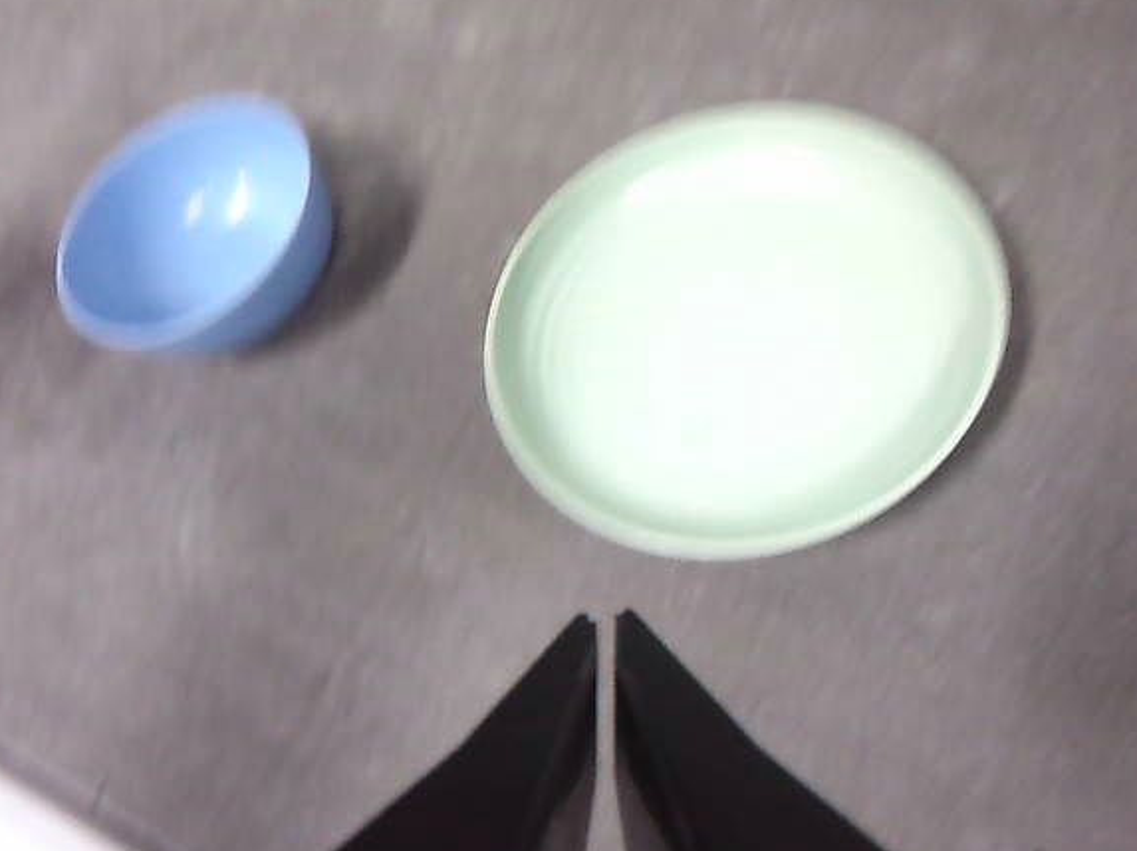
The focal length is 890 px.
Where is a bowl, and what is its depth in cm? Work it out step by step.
Pixel: (193, 227)
Opposite edges: (65, 218), (331, 228)
Size in the image = sqrt((331 - 65)**2 + (228 - 218)**2) = 266 px
Physical size ~ 13.2 cm
Depth = focal length * physical size / size in the image = 890 * 13.2 / 266 = 44.2 cm
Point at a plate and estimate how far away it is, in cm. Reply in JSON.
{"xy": [747, 326], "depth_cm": 37.1}
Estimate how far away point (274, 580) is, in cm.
38.2
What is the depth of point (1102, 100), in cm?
37.3
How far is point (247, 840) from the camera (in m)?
0.339
